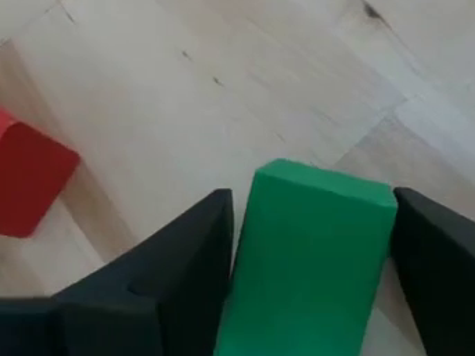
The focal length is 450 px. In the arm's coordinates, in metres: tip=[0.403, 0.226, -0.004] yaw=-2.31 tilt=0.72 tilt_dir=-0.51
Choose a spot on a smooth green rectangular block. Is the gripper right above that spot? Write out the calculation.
Smooth green rectangular block: pixel (299, 269)
Where the gripper would land: (314, 207)
Offset right in the image ≈ -0.001 m
Offset up in the image ≈ -0.015 m
Image right, in the arm's axes = (cos(yaw), sin(yaw)) = (cos(-2.31), sin(-2.31)) = (-0.674, -0.739)
Image up, in the arm's axes = (-sin(yaw), cos(yaw)) = (0.739, -0.674)
Move = offset right · image right + offset up · image up = -0.001 · (-0.674, -0.739) + (-0.015) · (0.739, -0.674) = (-0.010, 0.011) m
New position = tip + move = (0.403, 0.226) + (-0.010, 0.011) = (0.393, 0.237) m
Distance to move = √((-0.010)² + 0.011²) = 0.015 m
Lined up (within 0.02 m)? 0.015 < 0.02, so yes
